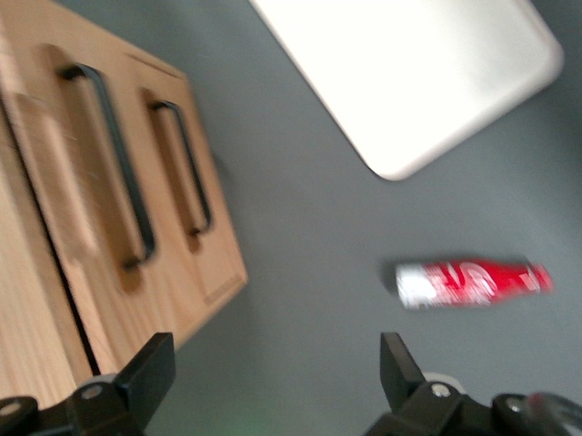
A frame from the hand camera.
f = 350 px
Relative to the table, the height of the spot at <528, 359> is 0.0 cm.
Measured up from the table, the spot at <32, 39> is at 29.5 cm.
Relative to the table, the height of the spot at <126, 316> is 28.8 cm.
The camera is 52.5 cm above the table.
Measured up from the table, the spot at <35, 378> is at 33.4 cm.
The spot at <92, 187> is 28.3 cm above the table.
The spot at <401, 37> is 0.0 cm above the table.
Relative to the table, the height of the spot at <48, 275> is 32.6 cm.
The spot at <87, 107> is 26.2 cm above the table.
